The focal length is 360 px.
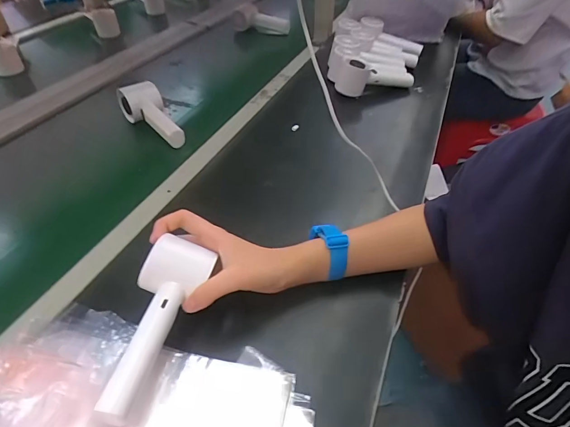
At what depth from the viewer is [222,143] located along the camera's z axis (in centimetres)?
56.4

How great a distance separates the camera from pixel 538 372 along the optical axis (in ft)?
0.85

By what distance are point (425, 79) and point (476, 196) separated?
54.1cm

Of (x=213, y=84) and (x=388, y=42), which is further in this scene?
(x=213, y=84)

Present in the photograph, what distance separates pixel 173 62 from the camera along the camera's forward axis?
31.07 inches

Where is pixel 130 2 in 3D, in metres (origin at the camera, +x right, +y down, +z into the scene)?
(-0.452, -0.619, 1.058)

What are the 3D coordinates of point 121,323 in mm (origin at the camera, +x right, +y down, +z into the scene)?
(-160, 107, 352)

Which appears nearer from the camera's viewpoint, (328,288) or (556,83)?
(328,288)

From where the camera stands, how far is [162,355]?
0.33 meters

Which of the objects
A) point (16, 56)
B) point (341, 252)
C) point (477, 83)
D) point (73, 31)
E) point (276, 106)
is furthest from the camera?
point (73, 31)

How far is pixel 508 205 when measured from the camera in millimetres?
257

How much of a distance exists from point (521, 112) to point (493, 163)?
1012mm

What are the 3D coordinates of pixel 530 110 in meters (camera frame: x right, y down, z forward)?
(0.736, -0.309, 1.085)

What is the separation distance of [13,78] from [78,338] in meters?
0.66

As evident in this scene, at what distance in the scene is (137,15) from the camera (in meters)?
1.08

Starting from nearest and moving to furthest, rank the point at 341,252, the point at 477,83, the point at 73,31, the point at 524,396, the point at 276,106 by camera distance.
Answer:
the point at 524,396
the point at 341,252
the point at 276,106
the point at 477,83
the point at 73,31

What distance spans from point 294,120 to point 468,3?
57.5cm

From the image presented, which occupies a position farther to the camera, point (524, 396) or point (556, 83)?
point (556, 83)

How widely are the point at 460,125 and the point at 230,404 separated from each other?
1.06 metres

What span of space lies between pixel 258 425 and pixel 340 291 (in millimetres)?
154

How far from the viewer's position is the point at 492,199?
0.27m

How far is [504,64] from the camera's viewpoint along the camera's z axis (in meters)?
0.98

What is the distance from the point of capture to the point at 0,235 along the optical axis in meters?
0.77
